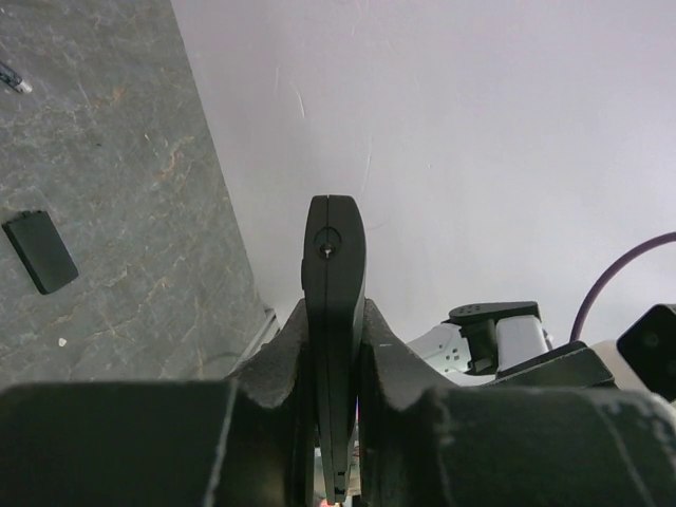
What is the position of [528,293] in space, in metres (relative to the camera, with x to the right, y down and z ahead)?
(0.365, 0.077, 0.817)

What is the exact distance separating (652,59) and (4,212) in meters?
0.935

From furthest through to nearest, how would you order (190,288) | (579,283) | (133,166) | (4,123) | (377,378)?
(579,283) → (190,288) → (133,166) → (4,123) → (377,378)

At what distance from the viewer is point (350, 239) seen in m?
0.090

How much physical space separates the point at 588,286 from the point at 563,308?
0.210 ft

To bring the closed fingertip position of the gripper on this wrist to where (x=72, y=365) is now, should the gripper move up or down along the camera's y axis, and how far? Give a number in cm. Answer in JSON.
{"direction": "down", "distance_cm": 6.5}

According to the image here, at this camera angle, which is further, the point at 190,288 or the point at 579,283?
the point at 579,283

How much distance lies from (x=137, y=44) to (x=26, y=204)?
0.333m

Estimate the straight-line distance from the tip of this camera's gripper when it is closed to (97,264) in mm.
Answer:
305

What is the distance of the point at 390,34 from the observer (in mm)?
722

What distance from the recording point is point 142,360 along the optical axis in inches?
15.43

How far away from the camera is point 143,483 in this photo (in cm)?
2.9

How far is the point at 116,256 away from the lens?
393mm

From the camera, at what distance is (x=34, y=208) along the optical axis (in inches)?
12.22

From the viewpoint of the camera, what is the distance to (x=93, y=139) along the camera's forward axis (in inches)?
15.72

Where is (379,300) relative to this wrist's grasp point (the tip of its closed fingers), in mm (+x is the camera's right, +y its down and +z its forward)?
(73, 73, 682)

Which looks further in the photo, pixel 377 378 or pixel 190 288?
pixel 190 288

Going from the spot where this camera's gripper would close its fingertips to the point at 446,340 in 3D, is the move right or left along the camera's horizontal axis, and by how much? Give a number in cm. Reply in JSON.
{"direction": "right", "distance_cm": 13.6}

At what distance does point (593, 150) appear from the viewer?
75.1cm

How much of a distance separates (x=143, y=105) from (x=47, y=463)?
0.573m

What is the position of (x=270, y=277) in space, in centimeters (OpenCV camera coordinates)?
(-14.5, 4.5, 81.8)

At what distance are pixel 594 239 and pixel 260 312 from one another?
2.129 feet

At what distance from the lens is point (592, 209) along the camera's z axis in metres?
0.775

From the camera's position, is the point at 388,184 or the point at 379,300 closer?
the point at 388,184

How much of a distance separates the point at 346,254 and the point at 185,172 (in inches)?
22.19

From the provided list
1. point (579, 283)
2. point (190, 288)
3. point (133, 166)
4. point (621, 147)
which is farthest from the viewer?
point (579, 283)

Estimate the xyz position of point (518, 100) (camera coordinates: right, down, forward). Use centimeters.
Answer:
(31.1, -27.6, 73.8)
